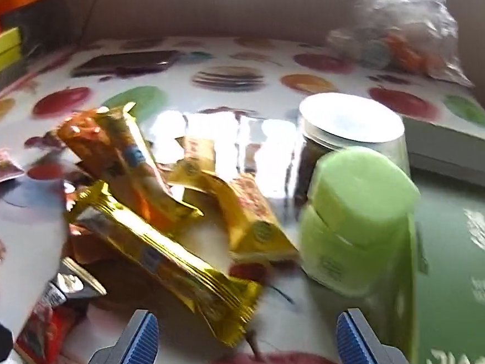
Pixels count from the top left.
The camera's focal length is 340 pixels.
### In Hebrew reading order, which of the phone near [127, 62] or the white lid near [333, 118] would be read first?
The white lid.

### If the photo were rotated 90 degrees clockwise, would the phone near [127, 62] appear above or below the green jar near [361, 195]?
Above.

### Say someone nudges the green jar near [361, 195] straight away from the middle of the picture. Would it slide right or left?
Right.

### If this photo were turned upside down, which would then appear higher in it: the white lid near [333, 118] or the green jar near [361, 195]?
The green jar.

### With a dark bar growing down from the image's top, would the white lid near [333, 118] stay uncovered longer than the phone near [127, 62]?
Yes.

